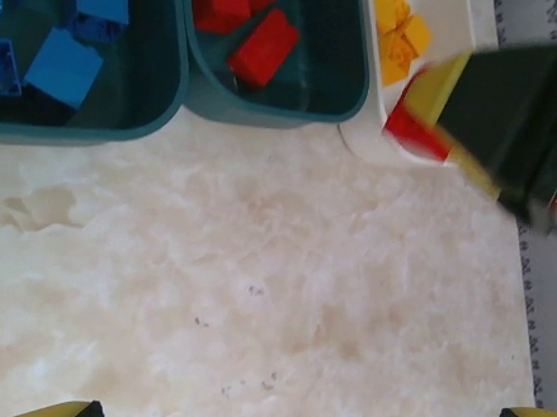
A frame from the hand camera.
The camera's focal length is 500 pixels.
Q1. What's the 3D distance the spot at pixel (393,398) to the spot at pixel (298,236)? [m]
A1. about 0.191 metres

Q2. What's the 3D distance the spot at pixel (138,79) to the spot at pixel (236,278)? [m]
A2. about 0.157 metres

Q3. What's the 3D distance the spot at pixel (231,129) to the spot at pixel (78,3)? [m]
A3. about 0.139 metres

